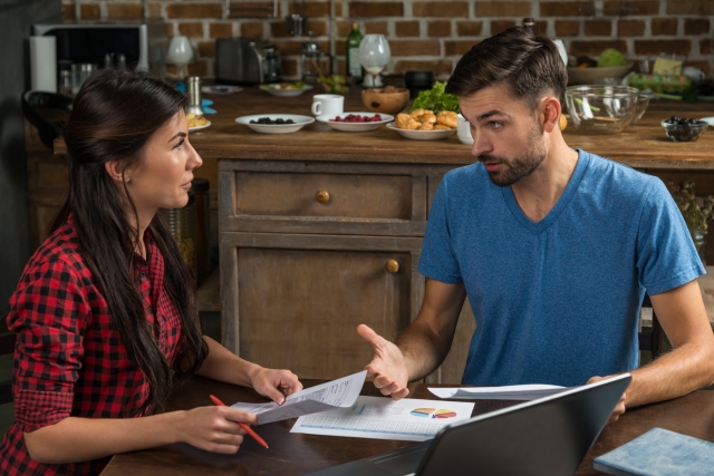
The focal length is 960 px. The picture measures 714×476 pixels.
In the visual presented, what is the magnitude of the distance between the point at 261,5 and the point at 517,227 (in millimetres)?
3005

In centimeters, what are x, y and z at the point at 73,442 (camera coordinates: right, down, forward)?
(-42, 30, 143)

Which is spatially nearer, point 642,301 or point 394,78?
point 642,301

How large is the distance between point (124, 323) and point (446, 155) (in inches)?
56.8

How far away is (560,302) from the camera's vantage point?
5.92 feet

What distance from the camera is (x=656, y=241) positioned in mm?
1735

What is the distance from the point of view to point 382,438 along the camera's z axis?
1.41 metres

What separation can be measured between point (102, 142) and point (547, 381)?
928mm

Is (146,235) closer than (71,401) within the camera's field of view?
No

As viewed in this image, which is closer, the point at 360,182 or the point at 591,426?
the point at 591,426

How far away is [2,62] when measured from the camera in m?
3.74

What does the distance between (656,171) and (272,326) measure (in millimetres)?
1714

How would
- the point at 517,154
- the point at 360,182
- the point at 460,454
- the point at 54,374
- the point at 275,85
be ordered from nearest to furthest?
the point at 460,454, the point at 54,374, the point at 517,154, the point at 360,182, the point at 275,85

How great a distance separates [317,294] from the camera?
2996mm

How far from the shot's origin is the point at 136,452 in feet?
4.57

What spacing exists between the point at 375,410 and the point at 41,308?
53cm

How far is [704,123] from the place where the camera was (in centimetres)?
292

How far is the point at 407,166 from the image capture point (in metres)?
2.84

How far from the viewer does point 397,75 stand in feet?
13.8

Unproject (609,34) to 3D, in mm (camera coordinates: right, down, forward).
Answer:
(1148, -927, 4375)

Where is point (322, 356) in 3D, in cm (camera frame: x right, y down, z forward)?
(-11, 37, 305)

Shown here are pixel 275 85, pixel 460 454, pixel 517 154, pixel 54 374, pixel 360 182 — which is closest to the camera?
pixel 460 454

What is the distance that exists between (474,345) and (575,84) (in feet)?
8.01
